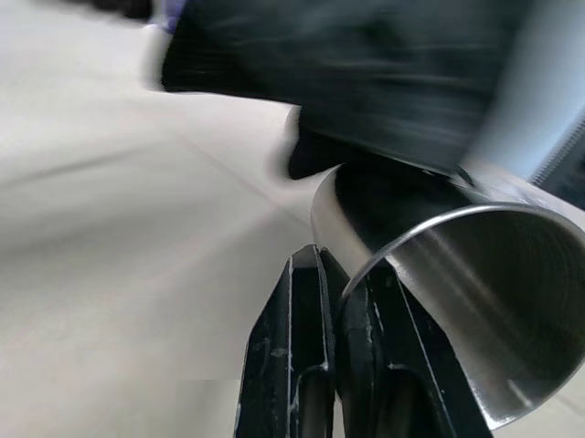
Is there a metal cup in view? Yes.
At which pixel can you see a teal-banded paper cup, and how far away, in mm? Can't see any teal-banded paper cup.
